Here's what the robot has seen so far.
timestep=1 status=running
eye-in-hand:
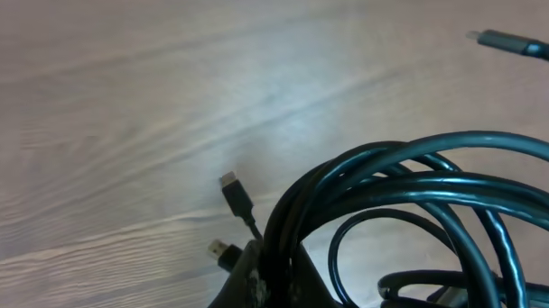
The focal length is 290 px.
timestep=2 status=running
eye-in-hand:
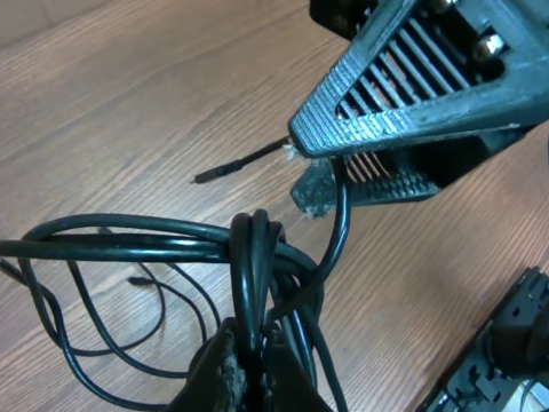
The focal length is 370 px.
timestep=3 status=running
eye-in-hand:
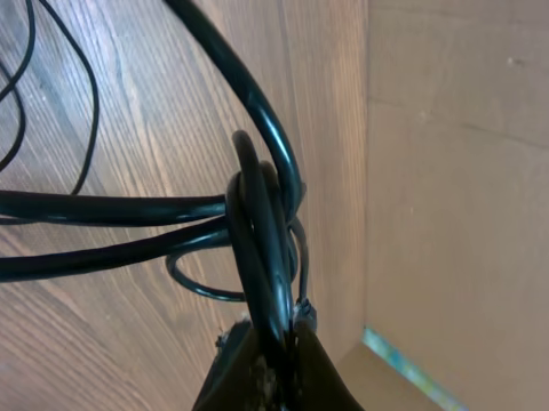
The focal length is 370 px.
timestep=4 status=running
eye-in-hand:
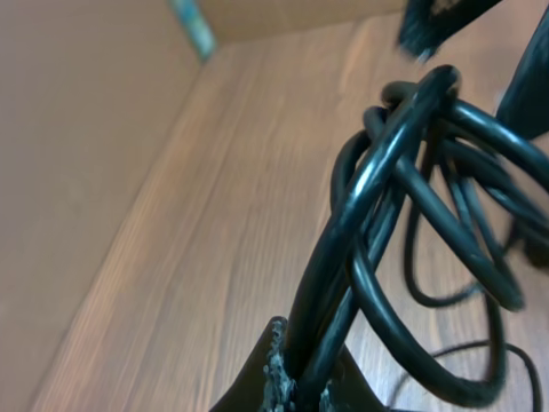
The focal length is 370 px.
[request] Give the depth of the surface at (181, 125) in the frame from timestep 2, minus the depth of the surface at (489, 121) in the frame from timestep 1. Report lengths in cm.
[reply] 14.8
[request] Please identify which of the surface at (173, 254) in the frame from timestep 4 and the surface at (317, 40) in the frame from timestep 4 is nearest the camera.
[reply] surface at (173, 254) in the frame from timestep 4
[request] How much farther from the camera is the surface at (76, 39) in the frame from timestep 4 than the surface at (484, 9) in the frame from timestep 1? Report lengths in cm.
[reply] 24.8
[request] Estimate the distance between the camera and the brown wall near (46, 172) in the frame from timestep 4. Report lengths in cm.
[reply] 59.2
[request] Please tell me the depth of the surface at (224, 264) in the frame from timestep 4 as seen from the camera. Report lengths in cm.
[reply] 57.3
